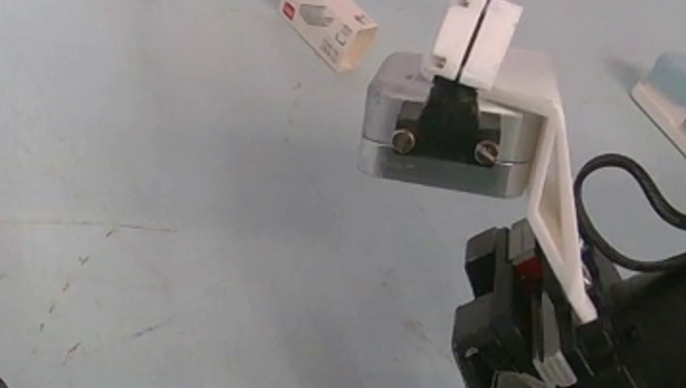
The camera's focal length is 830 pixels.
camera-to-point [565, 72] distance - 0.587 m
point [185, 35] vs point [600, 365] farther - point [185, 35]
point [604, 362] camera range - 0.188 m
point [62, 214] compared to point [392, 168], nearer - point [392, 168]
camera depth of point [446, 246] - 0.410 m
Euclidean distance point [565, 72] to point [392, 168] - 0.422 m
